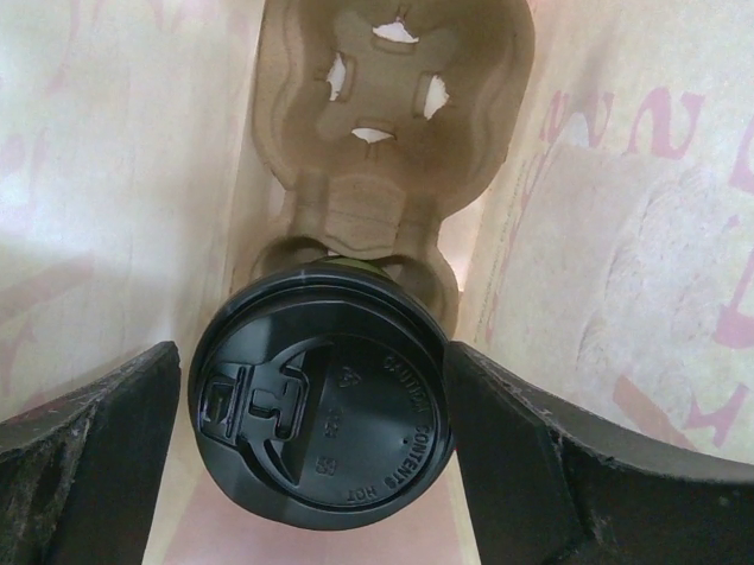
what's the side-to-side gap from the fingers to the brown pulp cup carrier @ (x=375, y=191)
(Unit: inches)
1.0 in right, roughly.
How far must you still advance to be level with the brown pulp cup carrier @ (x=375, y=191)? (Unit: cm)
8.0 cm more.
